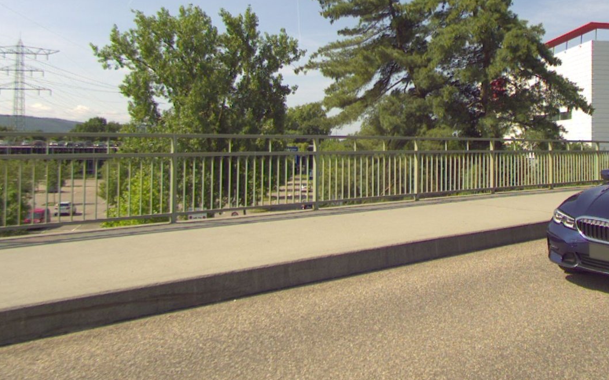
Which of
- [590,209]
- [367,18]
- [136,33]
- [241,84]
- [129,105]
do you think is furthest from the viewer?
[129,105]

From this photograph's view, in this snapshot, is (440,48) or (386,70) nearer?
(440,48)

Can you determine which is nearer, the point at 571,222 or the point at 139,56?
the point at 571,222

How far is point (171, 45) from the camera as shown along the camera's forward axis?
44.8m

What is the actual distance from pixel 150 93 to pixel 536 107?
34402 millimetres

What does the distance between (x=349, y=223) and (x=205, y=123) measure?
3536cm

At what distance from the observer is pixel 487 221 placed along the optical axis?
812cm

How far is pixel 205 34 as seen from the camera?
48.4m

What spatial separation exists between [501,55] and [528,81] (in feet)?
6.96

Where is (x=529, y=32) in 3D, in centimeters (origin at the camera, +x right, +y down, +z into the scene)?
(803, -540, 1951)

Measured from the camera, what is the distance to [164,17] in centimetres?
4323

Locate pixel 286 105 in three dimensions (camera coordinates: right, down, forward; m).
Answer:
(-1.57, -7.25, 50.93)

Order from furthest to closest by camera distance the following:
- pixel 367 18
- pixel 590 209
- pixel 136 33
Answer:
pixel 136 33
pixel 367 18
pixel 590 209

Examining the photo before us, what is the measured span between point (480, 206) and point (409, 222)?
251 centimetres

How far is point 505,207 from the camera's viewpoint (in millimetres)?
9681

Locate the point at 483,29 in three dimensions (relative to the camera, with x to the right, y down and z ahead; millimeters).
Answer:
(6441, -5550, 19888)

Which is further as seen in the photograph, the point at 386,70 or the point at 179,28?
the point at 179,28

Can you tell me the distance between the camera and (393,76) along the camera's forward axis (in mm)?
26482

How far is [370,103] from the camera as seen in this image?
24286 millimetres

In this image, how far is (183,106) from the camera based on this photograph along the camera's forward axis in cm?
4286

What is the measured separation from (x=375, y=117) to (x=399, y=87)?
1.58 meters

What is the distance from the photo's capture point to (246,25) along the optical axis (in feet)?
148

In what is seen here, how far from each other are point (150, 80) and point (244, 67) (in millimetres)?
8313
